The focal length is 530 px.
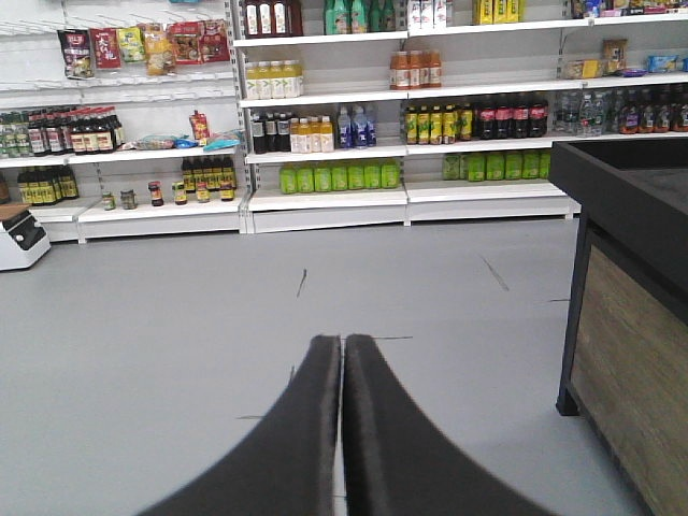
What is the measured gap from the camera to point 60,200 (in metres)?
3.183

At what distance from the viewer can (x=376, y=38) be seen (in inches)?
105.32

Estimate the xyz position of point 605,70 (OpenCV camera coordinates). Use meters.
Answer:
(1.419, -0.915, 2.880)

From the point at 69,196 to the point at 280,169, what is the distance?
1.266m

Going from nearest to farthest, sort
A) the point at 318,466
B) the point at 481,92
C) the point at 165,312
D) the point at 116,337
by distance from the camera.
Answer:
the point at 318,466
the point at 116,337
the point at 165,312
the point at 481,92

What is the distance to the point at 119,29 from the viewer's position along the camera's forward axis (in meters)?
2.909

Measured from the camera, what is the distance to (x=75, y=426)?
1.530 m

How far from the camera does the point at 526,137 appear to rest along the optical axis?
2926 mm

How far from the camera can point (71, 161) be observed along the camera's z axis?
2.842 meters

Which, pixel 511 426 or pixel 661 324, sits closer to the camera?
pixel 661 324

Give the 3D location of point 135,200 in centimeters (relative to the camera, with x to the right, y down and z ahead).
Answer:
(-115.2, -22.6, 300.8)

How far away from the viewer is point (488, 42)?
9.667 ft

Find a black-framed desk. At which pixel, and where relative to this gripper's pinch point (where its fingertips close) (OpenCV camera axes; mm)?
[629,356], offset (588, 207, 975)

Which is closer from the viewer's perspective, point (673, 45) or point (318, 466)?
point (318, 466)

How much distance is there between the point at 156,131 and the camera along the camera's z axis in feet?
10.373

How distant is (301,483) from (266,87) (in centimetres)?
285.0

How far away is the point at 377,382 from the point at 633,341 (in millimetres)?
1158

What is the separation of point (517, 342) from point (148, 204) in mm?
2180
